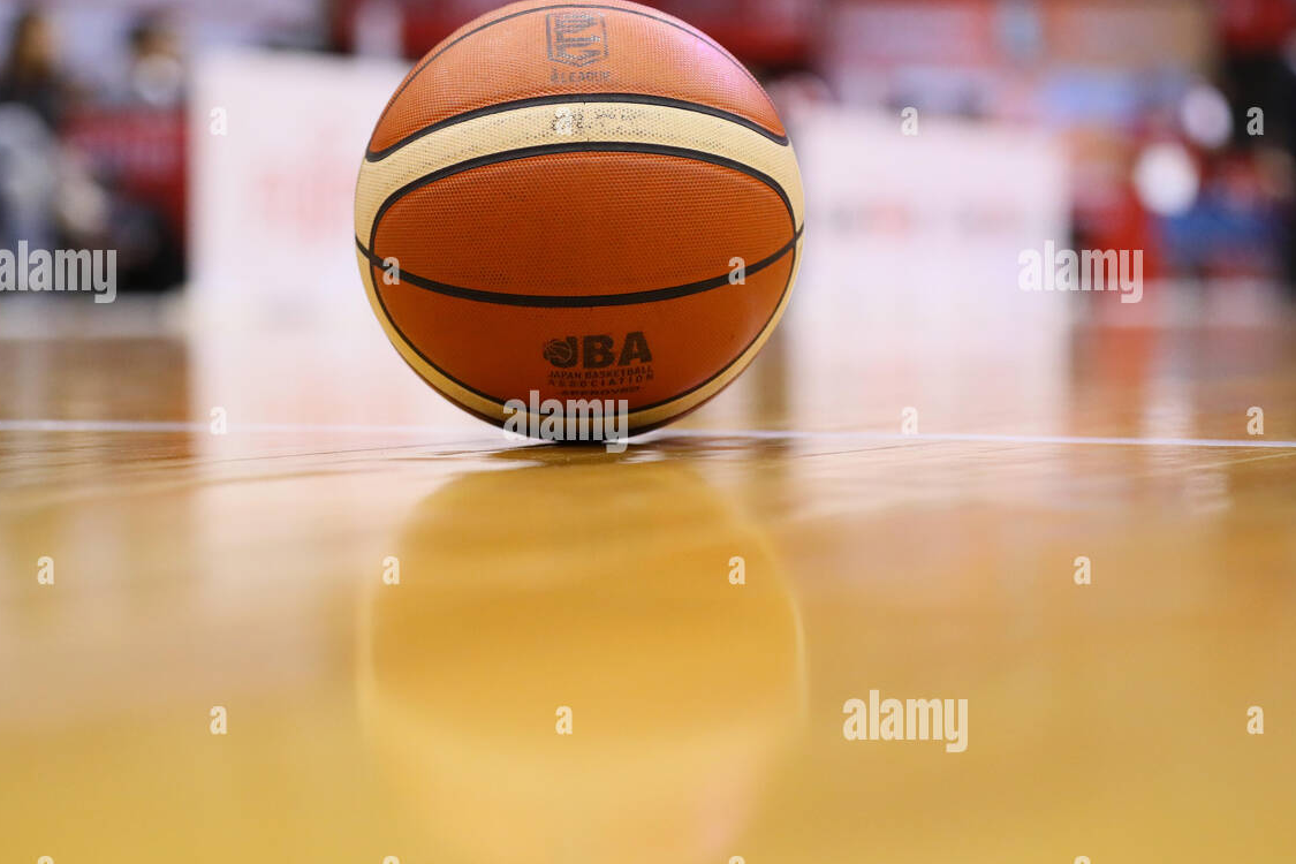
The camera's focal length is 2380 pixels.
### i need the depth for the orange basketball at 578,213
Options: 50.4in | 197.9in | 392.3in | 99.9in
50.4in

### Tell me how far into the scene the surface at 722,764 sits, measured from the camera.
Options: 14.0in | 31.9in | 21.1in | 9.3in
31.9in

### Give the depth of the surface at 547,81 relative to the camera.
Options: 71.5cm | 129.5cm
129.5cm

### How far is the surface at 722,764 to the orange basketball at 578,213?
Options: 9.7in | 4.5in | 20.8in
20.8in

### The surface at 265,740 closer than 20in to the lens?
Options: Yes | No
No

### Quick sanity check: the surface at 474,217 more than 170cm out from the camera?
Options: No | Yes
No

